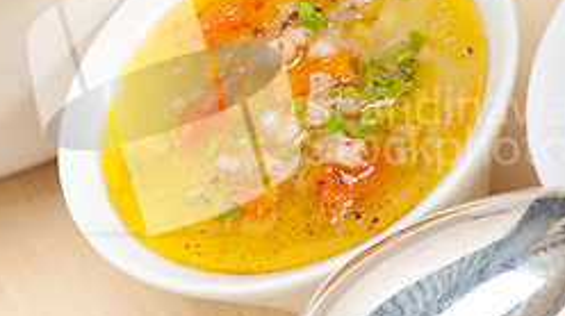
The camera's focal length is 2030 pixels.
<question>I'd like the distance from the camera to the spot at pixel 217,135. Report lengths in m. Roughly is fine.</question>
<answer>0.49 m from the camera.</answer>
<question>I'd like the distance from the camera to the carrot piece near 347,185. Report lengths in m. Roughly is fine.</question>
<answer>0.47 m from the camera.</answer>
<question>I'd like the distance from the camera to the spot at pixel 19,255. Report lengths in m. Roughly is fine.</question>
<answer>0.54 m from the camera.</answer>
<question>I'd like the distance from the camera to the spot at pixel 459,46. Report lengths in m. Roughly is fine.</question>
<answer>0.49 m from the camera.</answer>
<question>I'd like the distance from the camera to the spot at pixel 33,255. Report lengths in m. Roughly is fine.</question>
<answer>0.54 m from the camera.</answer>
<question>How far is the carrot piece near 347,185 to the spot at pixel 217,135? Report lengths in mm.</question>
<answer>I get 39 mm.</answer>
